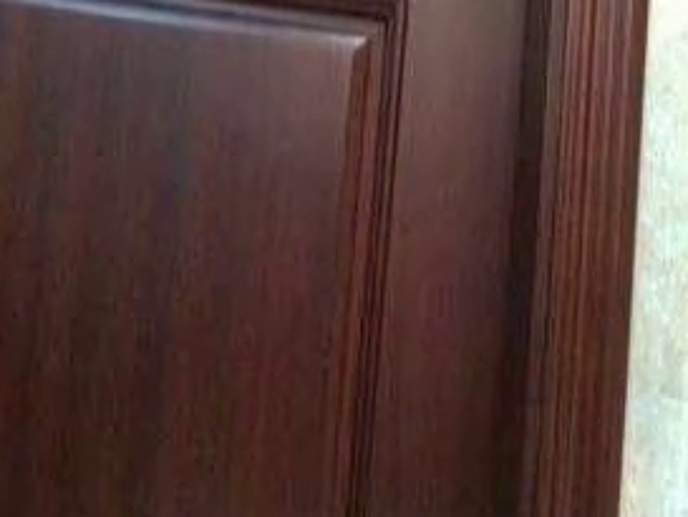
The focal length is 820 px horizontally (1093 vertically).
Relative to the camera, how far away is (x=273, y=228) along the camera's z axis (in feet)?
2.460

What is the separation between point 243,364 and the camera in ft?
2.430

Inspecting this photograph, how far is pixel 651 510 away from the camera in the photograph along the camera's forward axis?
25.06 inches

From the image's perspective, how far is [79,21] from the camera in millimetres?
758

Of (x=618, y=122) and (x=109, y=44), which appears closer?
(x=618, y=122)

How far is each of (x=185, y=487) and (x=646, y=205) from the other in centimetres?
43.3

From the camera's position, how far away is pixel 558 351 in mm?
636

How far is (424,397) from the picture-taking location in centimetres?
74.3

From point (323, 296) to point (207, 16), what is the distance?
221mm

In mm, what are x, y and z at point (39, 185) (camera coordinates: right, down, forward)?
(-275, -49, 745)

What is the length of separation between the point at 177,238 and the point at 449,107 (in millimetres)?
265

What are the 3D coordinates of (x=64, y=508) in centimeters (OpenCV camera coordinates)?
(-24.8, 16.7, 72.7)

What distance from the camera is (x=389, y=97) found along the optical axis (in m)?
0.762

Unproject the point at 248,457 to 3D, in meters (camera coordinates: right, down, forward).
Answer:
(-0.086, 0.135, 0.736)

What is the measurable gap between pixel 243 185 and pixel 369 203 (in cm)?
11.5

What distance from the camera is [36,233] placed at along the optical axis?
2.433ft

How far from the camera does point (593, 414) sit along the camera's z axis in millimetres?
623

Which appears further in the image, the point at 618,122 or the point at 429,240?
the point at 429,240

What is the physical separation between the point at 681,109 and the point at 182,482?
48.7 centimetres

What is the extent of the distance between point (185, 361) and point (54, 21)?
0.863 feet

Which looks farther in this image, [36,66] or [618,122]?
[36,66]
